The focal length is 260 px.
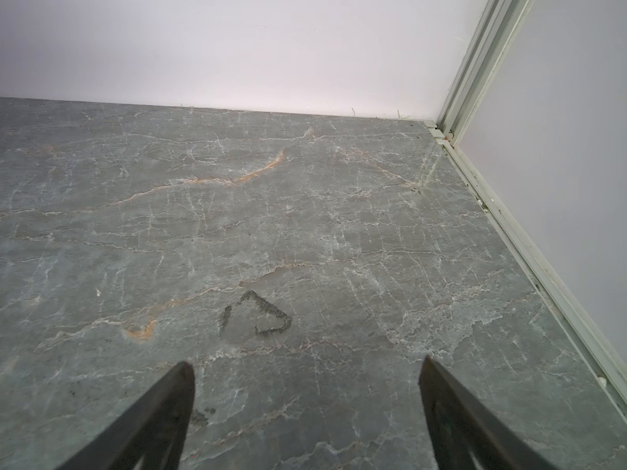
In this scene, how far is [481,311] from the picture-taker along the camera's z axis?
0.212 metres

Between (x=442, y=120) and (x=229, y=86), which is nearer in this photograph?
(x=229, y=86)

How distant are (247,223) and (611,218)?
337 mm

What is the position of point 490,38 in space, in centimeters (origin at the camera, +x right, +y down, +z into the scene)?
(23.5, -24.6, 35.0)

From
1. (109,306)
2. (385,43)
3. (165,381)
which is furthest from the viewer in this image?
(385,43)

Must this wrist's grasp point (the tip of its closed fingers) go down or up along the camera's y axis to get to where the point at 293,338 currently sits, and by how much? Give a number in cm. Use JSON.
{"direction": "down", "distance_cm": 1.9}

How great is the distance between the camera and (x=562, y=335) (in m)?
0.206

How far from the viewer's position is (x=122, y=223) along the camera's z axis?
0.751 ft

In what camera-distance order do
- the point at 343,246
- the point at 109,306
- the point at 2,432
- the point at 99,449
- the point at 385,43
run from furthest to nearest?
the point at 385,43 > the point at 343,246 > the point at 109,306 > the point at 2,432 > the point at 99,449

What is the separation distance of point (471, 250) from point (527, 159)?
173mm

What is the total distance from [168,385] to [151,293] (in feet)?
0.415

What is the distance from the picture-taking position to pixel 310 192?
279mm

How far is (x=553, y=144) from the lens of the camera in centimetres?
29.9

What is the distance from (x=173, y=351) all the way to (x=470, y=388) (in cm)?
19.3

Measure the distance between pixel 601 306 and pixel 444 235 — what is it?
0.160 metres

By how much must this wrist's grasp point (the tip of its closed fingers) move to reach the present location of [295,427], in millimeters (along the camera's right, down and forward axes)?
(-7, 55, 57)

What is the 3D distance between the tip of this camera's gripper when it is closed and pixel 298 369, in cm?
8.3

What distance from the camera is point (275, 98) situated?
0.398 meters

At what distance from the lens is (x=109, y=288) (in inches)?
7.53

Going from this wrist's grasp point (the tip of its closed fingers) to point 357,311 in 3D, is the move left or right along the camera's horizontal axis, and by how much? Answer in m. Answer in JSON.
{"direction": "right", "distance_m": 0.036}

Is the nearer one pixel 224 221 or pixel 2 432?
pixel 2 432

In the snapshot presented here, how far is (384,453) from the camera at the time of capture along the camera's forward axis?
0.150 metres

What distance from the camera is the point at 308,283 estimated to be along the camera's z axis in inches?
8.31

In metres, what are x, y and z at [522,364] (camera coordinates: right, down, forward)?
(0.144, 0.083, 0.189)

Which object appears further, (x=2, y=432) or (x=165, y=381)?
(x=2, y=432)

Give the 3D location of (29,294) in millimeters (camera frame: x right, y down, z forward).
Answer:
(-201, 39, 182)

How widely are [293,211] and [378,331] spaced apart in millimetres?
128
